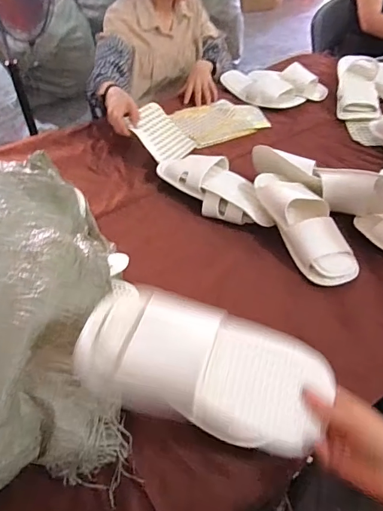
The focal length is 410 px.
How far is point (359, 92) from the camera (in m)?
1.149
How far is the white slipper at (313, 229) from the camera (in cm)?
76.4
